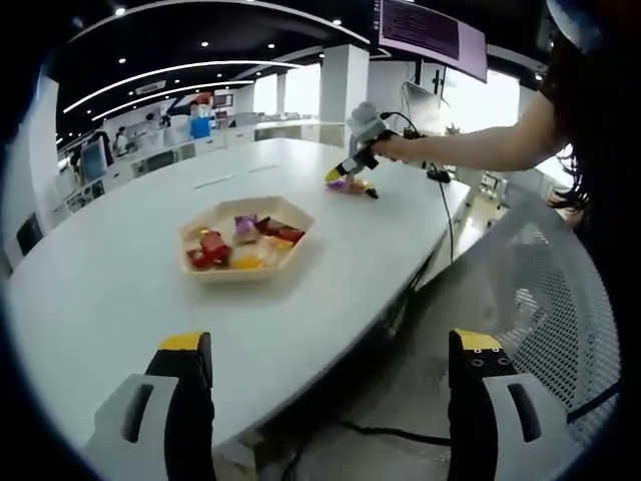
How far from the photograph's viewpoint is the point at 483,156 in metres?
0.277

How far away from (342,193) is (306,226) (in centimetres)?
19.2

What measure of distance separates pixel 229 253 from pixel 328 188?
30.2 centimetres

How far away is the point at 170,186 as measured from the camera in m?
0.537

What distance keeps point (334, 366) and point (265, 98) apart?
7709 mm

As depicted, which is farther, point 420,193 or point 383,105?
point 383,105

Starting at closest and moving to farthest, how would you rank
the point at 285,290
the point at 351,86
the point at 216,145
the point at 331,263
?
the point at 285,290 < the point at 331,263 < the point at 216,145 < the point at 351,86

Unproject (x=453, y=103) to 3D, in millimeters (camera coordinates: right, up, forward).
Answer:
(2479, 2790, 3005)

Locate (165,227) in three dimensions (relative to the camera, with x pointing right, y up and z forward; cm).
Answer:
(-33.0, 3.1, 33.4)

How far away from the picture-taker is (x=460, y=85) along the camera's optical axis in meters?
2.697

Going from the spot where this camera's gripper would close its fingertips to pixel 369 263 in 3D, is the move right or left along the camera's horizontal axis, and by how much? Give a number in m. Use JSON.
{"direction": "right", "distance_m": 0.057}

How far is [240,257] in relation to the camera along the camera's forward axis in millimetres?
268

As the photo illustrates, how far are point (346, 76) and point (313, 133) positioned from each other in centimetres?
182.8

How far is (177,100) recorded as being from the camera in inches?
190.52

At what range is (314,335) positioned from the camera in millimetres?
192

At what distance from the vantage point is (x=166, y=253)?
0.274 m

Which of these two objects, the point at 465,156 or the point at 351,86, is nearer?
the point at 465,156

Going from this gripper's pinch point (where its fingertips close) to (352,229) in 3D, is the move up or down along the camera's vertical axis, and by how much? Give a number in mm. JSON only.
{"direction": "up", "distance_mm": 73}

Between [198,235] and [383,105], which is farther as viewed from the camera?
[383,105]

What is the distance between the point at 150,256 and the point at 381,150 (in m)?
0.467

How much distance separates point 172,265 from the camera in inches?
9.95

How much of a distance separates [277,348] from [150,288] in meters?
0.205

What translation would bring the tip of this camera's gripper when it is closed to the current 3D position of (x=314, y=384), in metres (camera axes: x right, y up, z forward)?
(-0.010, -0.075, 0.034)

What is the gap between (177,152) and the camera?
2407 mm

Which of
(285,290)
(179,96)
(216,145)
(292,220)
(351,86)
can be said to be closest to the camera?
(285,290)

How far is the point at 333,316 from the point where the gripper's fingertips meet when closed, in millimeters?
91

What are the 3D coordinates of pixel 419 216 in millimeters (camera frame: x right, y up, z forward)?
(186, 55, 410)
